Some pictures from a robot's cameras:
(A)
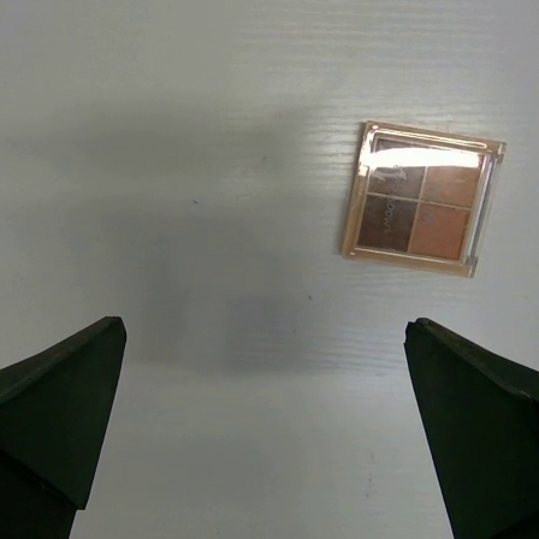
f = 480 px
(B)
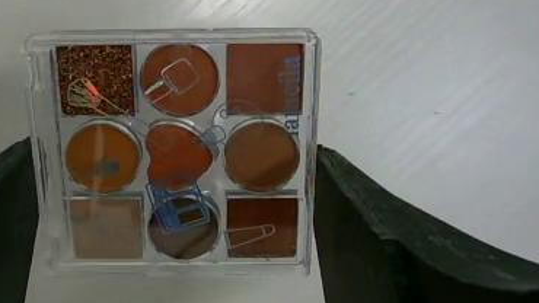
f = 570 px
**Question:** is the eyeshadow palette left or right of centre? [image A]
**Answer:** Right

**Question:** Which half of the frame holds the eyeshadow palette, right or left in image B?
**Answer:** Left

